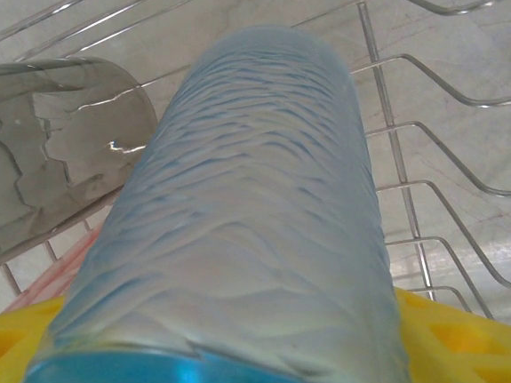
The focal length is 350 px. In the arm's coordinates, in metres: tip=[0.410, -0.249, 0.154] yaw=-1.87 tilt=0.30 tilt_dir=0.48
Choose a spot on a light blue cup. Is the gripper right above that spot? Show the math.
Light blue cup: at (235, 268)
Spot straight below the gripper: (267, 184)
Error right in the picture ≈ 0.007 m, after correcting for the viewing angle (in raw pixels, the point is left of the landing spot)
Error up in the picture ≈ 0.027 m, after correcting for the viewing angle (in raw pixels, the point is below the landing spot)
Picture right, in the arm's axes = (cos(yaw), sin(yaw)) = (cos(-1.87), sin(-1.87)) = (-0.295, -0.956)
Picture up, in the arm's axes = (-sin(yaw), cos(yaw)) = (0.956, -0.295)
Move = error right × picture right + error up × picture up = 0.007 × (-0.295, -0.956) + 0.027 × (0.956, -0.295) = (0.024, -0.015) m
Goal = tip + move = (0.410, -0.249) + (0.024, -0.015) = (0.434, -0.264) m
Distance to move = √(0.024² + (-0.015)²) = 0.028 m
Lined up (within 0.02 m)? 0.028 ≥ 0.02, so no
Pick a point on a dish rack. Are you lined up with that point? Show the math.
Dish rack: at (425, 243)
Spot straight below the gripper: (267, 184)
Error right in the picture ≈ 0.094 m
Error up in the picture ≈ -0.032 m
Picture right, in the arm's axes = (cos(yaw), sin(yaw)) = (cos(-1.87), sin(-1.87)) = (-0.295, -0.956)
Picture up, in the arm's axes = (-sin(yaw), cos(yaw)) = (0.956, -0.295)
Move = error right × picture right + error up × picture up = 0.094 × (-0.295, -0.956) + (-0.032) × (0.956, -0.295) = (-0.058, -0.080) m
Goal = tip + move = (0.410, -0.249) + (-0.058, -0.080) = (0.352, -0.329) m
Distance to move = √((-0.058)² + (-0.080)²) = 0.099 m
Lined up (within 0.02 m)? 0.099 ≥ 0.02, so no
